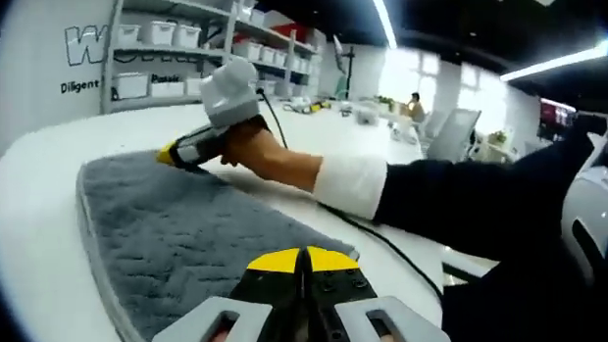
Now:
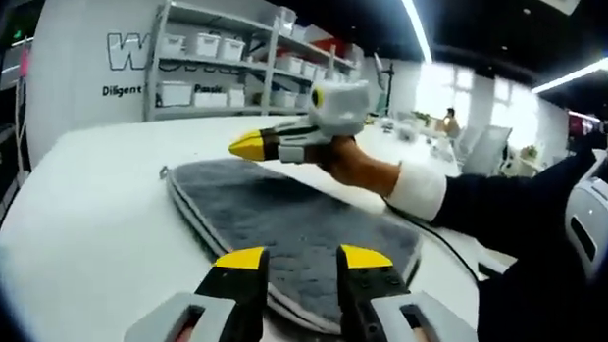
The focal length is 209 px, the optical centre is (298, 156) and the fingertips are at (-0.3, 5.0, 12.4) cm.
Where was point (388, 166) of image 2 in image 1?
[305, 158]
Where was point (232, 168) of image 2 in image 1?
[144, 162]
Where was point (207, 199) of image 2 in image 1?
[102, 198]
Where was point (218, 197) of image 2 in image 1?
[114, 196]
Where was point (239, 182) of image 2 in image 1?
[144, 179]
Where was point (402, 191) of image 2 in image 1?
[327, 186]
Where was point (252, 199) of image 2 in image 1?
[151, 198]
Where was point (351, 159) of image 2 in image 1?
[256, 152]
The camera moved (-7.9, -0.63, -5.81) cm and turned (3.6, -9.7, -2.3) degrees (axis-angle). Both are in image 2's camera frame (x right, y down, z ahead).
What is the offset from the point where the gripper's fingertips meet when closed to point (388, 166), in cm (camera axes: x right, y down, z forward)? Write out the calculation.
Match in image 1: (305, 158)
Lens distortion: too large to triangulate
Depth by eye ≈ 30.3 cm
Right of the camera ≈ 14.0 cm
Down from the camera ≈ 1.4 cm
Offset = (right, down, depth) - fingertips = (14.0, 1.4, 30.3) - (-0.3, 5.0, 12.4) = (14.3, -3.6, 17.9) cm
If I closed now, would that point be between the fingertips? no
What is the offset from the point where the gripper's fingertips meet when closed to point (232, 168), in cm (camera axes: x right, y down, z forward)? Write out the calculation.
Match in image 1: (144, 162)
Lens distortion: too large to triangulate
Depth by eye ≈ 34.5 cm
Right of the camera ≈ -11.3 cm
Down from the camera ≈ 1.9 cm
Offset = (right, down, depth) - fingertips = (-11.3, 1.9, 34.5) - (-0.3, 5.0, 12.4) = (-11.0, -3.1, 22.1) cm
If I closed now, would that point be between the fingertips? no
